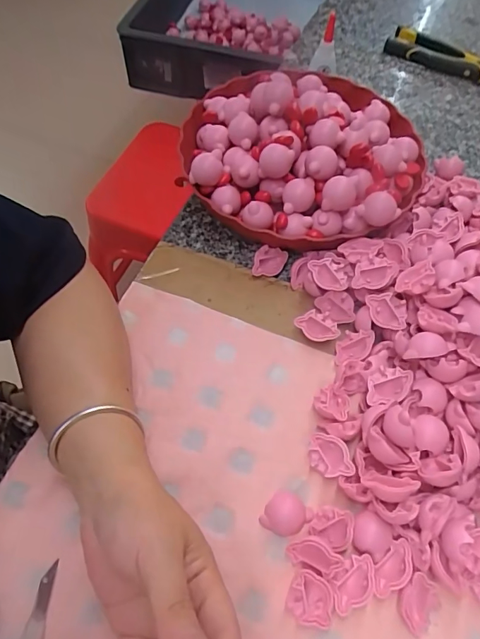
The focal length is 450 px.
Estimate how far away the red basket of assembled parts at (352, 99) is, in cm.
45.6
